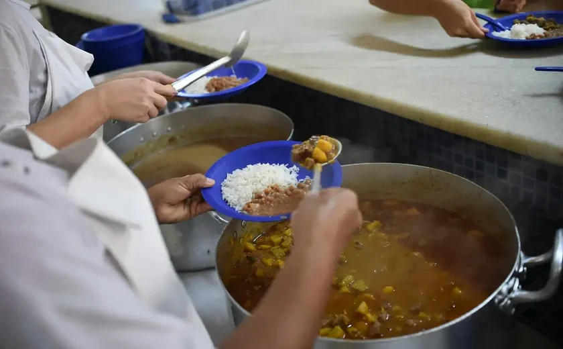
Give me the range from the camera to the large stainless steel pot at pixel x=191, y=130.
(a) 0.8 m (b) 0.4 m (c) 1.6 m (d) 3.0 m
c
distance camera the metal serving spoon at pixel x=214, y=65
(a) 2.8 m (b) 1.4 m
b
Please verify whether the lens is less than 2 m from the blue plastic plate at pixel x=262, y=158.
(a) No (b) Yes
b
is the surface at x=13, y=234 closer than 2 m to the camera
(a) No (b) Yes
b
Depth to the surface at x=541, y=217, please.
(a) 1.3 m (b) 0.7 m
a
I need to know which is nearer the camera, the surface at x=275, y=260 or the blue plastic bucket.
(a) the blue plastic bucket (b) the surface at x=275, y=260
b
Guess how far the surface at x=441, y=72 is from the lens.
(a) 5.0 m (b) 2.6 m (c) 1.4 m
c
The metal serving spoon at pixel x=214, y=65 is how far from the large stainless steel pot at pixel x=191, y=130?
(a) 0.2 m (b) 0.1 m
a
